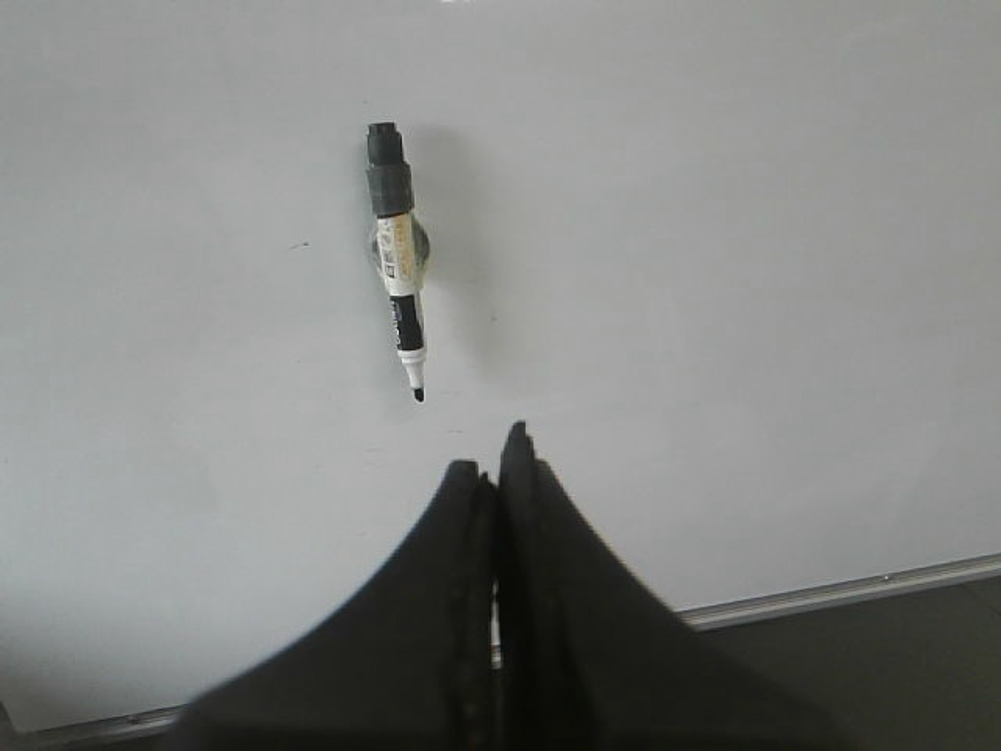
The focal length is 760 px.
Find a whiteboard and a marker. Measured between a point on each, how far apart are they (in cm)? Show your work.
Whiteboard: at (710, 219), depth ≈ 40.3 cm
Marker: at (401, 241), depth ≈ 35.9 cm
Gap across the image ≈ 15.8 cm
Depth gap = 40.3 − 35.9 = 4.4 cm
Straight-line distance = √(gap across the image² + depth gap²) = √(15.8² + 4.4²) = 16.4 cm
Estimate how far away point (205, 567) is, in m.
0.44
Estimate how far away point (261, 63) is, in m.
0.34
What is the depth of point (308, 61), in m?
0.35
